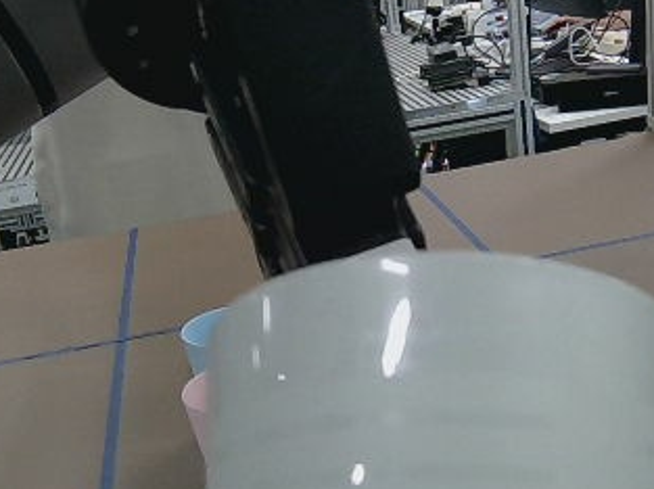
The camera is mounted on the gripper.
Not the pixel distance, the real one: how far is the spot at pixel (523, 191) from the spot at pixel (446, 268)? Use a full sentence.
The vector from the spot at pixel (523, 191) to the spot at pixel (446, 268) has a length of 1.138 m.
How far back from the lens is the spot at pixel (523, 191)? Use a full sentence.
The spot at pixel (523, 191) is at a depth of 1.250 m.
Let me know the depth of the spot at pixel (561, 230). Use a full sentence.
The scene depth at the spot at pixel (561, 230) is 1.085 m.
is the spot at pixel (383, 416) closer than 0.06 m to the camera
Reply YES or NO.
NO
